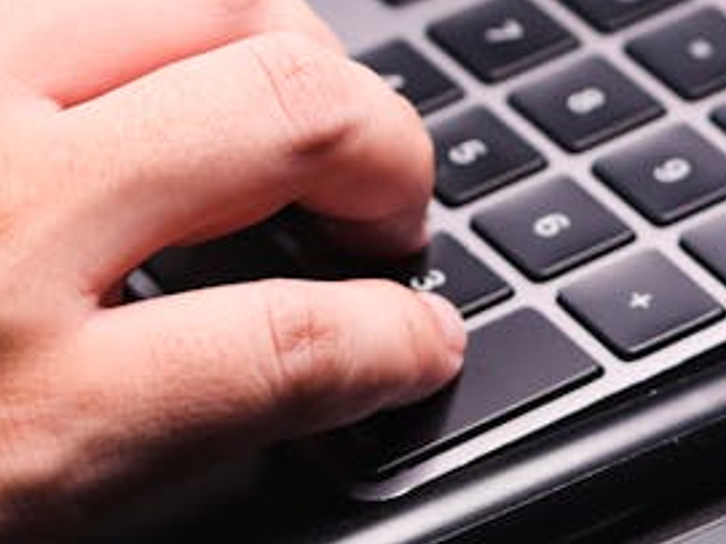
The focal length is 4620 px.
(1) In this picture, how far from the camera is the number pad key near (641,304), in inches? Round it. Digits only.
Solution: 22
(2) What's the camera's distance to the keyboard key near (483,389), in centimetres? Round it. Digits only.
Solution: 56
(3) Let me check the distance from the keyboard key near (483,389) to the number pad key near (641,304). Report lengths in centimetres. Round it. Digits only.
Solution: 2
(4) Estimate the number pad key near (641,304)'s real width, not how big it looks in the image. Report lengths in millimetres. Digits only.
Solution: 13
